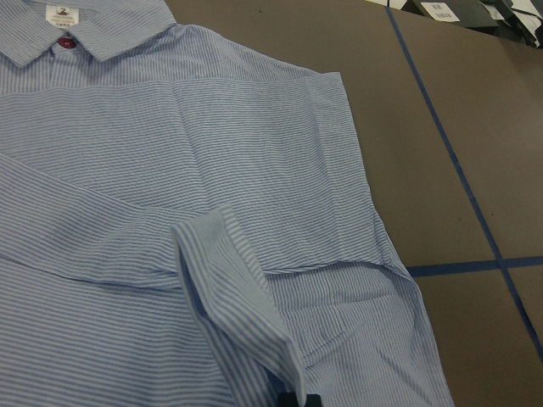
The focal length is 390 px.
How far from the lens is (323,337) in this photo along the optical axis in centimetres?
28.7

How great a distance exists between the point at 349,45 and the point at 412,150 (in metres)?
0.16

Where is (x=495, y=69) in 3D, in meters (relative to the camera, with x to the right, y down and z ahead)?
(0.351, -0.214, 0.617)

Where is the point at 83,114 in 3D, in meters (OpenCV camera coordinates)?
(-0.143, -0.069, 0.300)

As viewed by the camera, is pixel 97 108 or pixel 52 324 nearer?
pixel 52 324

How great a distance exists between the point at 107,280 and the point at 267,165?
159 mm

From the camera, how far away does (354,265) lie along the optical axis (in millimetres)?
329

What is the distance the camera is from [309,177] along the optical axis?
13.95 inches

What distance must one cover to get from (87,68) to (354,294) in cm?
28.5

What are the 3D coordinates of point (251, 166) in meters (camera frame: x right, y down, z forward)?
(-0.017, -0.033, 0.335)

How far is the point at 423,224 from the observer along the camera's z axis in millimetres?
390

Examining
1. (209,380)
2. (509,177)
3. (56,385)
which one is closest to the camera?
(56,385)

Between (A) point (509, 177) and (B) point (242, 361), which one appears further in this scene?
(A) point (509, 177)

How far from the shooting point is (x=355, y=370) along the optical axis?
28.5cm

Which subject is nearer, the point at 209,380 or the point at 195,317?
the point at 195,317

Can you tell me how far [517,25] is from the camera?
2.852 ft

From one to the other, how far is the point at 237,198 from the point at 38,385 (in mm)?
174

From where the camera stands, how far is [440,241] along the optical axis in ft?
1.27

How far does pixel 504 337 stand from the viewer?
0.36m

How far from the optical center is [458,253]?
389mm

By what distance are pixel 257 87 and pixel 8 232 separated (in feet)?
0.81

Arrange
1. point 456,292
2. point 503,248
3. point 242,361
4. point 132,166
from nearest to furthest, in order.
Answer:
point 242,361, point 132,166, point 456,292, point 503,248

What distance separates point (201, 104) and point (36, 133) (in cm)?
13.0
